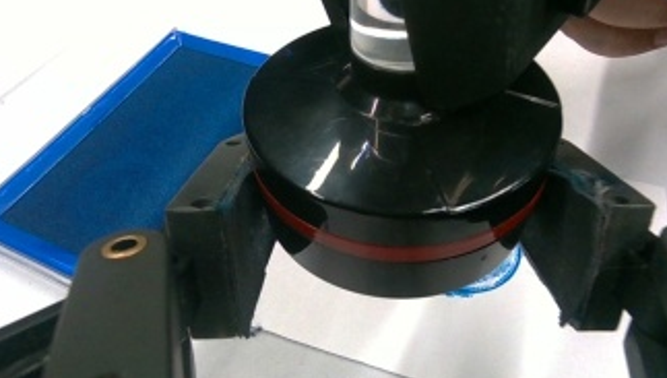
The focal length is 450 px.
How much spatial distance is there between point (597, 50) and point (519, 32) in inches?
4.24

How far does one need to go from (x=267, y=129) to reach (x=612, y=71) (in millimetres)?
217

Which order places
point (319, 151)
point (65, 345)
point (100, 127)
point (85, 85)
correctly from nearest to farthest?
point (65, 345) < point (319, 151) < point (100, 127) < point (85, 85)

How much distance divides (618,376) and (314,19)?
0.769 ft

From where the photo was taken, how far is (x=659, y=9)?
0.114 m

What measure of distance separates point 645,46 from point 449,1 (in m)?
0.123

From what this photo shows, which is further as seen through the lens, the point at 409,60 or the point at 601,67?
the point at 601,67

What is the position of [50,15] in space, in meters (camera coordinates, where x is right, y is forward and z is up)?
(-0.180, 0.301, 0.111)

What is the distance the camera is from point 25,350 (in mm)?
64

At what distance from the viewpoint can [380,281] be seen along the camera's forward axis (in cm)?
7.8

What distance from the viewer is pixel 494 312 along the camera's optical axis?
15.5cm

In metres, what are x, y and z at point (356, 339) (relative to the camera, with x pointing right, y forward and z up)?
(0.008, 0.156, -0.053)

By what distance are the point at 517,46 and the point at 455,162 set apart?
1.9 centimetres

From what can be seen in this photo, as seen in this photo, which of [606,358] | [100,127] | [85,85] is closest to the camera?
[606,358]

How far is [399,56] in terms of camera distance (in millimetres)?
61

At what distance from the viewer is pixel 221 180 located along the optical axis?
0.079 metres

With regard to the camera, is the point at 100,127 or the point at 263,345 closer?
the point at 263,345

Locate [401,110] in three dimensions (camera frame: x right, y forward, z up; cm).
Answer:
(1.1, 7.3, 1.3)

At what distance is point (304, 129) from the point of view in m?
0.077

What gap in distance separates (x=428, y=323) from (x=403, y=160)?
0.102 m

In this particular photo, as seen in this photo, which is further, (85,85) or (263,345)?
(85,85)

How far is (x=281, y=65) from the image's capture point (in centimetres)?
8.6

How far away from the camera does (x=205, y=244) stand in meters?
0.072
